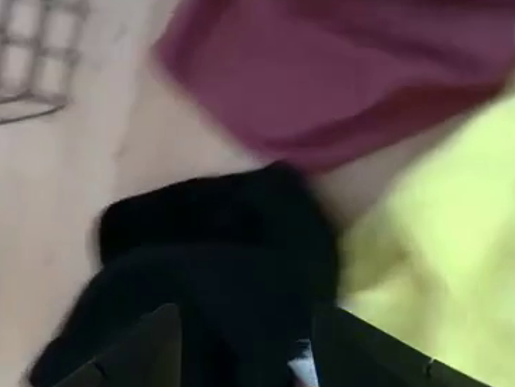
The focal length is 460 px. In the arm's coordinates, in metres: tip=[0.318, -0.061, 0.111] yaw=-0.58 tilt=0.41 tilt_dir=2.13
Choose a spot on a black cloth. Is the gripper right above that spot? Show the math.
Black cloth: at (217, 246)
Spot straight below the gripper: (308, 244)
Offset right in the picture ≈ -0.041 m
Offset up in the picture ≈ -0.003 m
Picture right, in the arm's axes = (cos(yaw), sin(yaw)) = (cos(-0.58), sin(-0.58)) = (0.836, -0.548)
Picture up, in the arm's axes = (-sin(yaw), cos(yaw)) = (0.548, 0.836)
Move = offset right · picture right + offset up · picture up = -0.041 · (0.836, -0.548) + (-0.003) · (0.548, 0.836) = (-0.036, 0.020) m
Goal = tip + move = (0.318, -0.061) + (-0.036, 0.020) = (0.282, -0.041) m
Distance to move = √((-0.036)² + 0.020²) = 0.041 m
Lined up (within 0.02 m)? 0.041 ≥ 0.02, so no
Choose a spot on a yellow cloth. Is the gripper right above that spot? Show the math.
Yellow cloth: at (498, 248)
Spot straight below the gripper: (308, 244)
Offset right in the picture ≈ 0.066 m
Offset up in the picture ≈ 0.009 m
Picture right, in the arm's axes = (cos(yaw), sin(yaw)) = (cos(-0.58), sin(-0.58)) = (0.836, -0.548)
Picture up, in the arm's axes = (-sin(yaw), cos(yaw)) = (0.548, 0.836)
Move = offset right · picture right + offset up · picture up = 0.066 · (0.836, -0.548) + 0.009 · (0.548, 0.836) = (0.060, -0.029) m
Goal = tip + move = (0.318, -0.061) + (0.060, -0.029) = (0.378, -0.090) m
Distance to move = √(0.060² + (-0.029)²) = 0.067 m
Lined up (within 0.02 m)? 0.067 ≥ 0.02, so no
